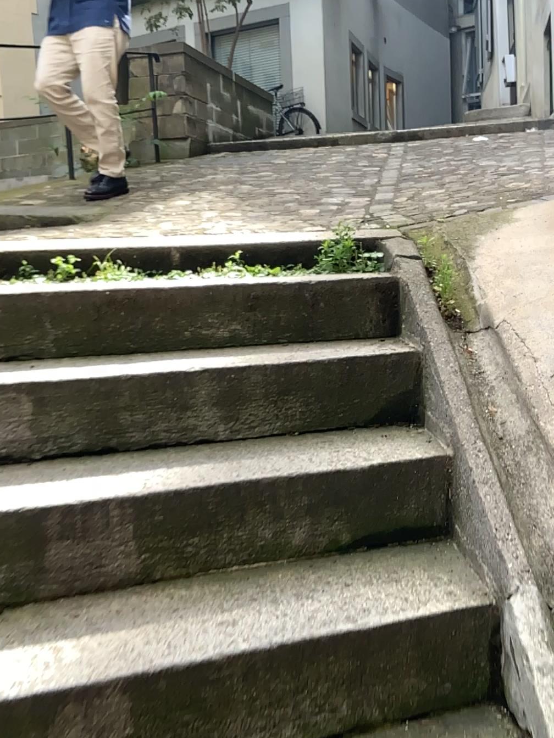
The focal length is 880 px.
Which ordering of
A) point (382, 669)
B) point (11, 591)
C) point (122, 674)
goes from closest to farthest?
point (122, 674) → point (382, 669) → point (11, 591)

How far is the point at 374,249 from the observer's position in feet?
9.19

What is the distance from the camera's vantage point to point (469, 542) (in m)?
1.69

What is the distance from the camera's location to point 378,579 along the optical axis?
1613 millimetres

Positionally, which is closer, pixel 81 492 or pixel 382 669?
pixel 382 669

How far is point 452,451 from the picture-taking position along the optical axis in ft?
6.04

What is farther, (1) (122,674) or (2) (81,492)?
(2) (81,492)

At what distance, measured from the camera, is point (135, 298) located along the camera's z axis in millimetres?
2246

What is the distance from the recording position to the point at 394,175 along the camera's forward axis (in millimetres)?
4068

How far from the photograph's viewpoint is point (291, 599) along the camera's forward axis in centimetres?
153

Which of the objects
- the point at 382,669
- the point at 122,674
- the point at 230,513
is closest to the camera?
the point at 122,674

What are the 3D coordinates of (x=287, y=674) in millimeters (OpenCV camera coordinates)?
(18, 490, 1420)

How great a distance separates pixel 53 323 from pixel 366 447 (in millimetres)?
862

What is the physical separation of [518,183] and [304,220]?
0.87 metres

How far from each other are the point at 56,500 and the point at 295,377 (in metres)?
0.67

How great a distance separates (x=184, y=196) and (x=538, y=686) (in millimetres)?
3140

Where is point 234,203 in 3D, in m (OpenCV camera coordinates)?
(-0.18, -0.70, 3.74)

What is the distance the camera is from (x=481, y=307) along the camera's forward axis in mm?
2236

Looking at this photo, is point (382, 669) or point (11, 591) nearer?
point (382, 669)

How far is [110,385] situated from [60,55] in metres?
3.07

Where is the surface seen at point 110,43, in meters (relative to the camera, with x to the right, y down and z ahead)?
(-0.83, -1.62, 4.41)

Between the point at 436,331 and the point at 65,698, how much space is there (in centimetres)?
122

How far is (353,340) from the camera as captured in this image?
92.6 inches
